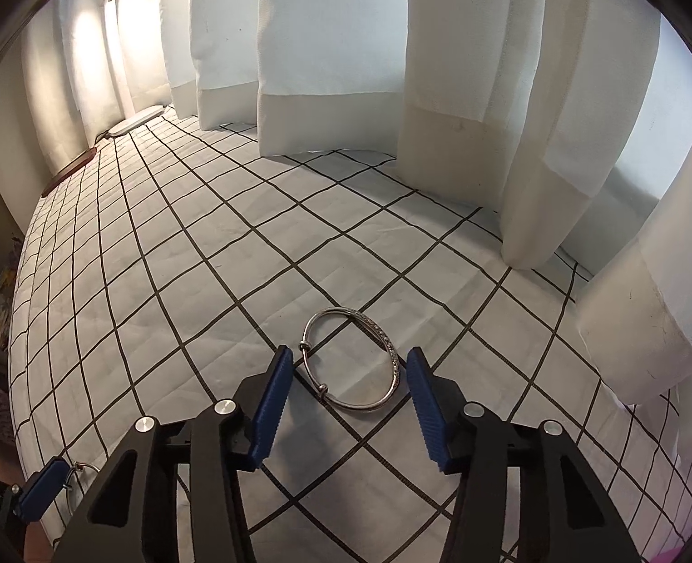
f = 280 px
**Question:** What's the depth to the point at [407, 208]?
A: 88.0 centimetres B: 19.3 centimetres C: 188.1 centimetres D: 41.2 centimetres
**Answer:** B

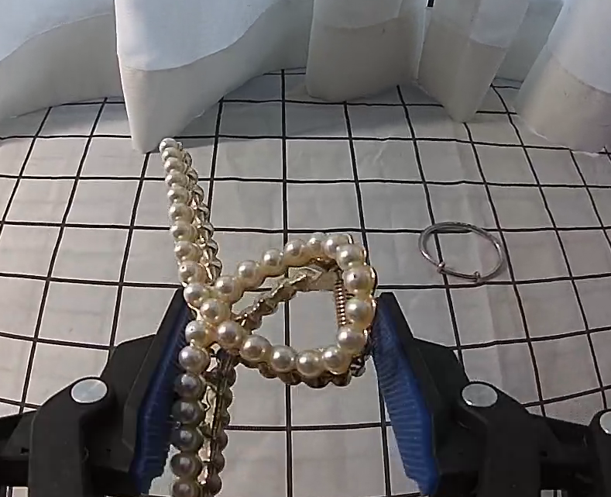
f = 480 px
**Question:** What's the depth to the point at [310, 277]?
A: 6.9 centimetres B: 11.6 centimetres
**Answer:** B

